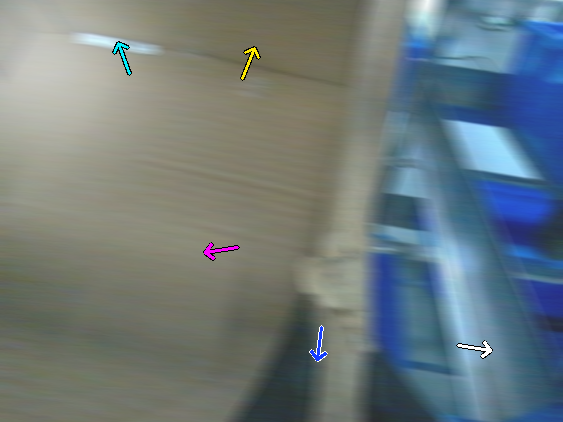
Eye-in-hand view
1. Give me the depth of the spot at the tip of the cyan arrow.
About 329 mm
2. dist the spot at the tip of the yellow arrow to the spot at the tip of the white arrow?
About 322 mm
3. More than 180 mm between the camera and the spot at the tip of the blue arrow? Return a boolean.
False
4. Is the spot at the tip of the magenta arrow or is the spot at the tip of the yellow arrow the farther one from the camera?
The spot at the tip of the yellow arrow
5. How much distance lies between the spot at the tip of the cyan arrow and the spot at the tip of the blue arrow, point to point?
About 339 mm
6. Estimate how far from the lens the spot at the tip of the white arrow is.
About 319 mm
